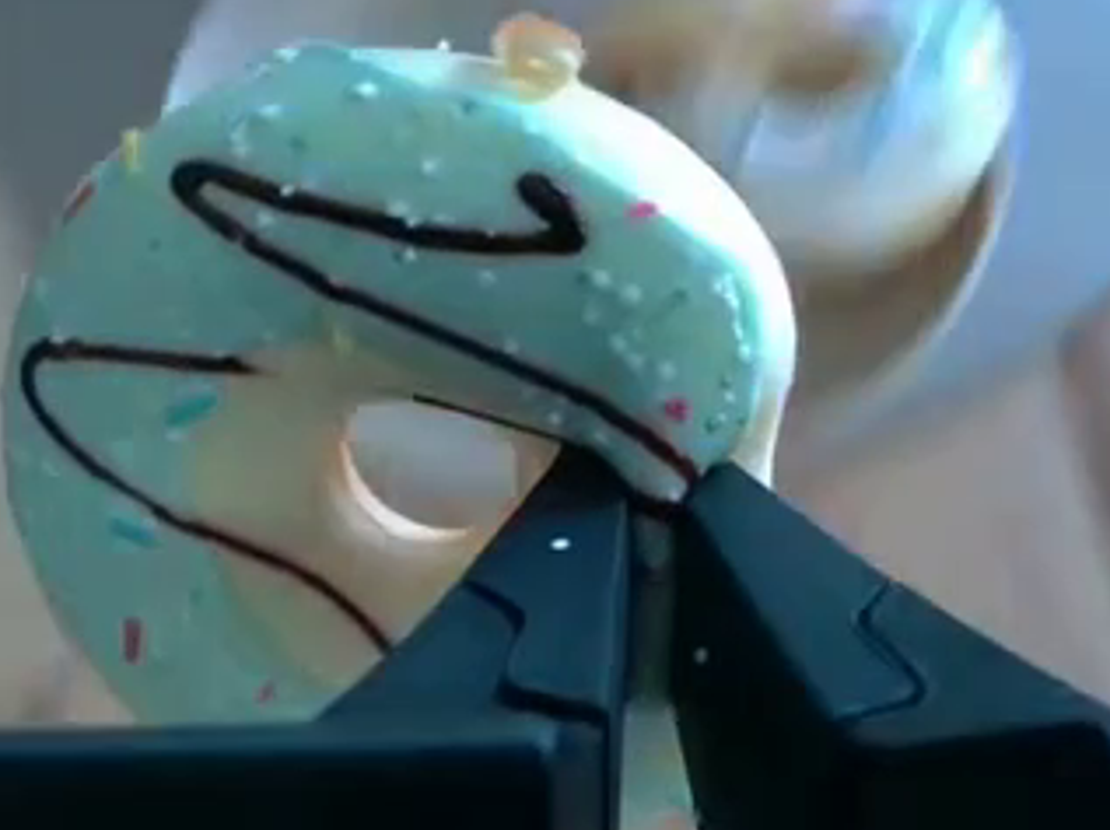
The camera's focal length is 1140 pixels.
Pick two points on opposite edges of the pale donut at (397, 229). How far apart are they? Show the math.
Real size ≈ 7.5 cm
Edge pixels: (19, 526), (705, 167)
Size in the image = √((705 - 19)² + (526 - 167)²) = 774 px
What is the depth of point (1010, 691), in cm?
6.0
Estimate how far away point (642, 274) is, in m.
0.093
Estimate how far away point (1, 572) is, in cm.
25.2
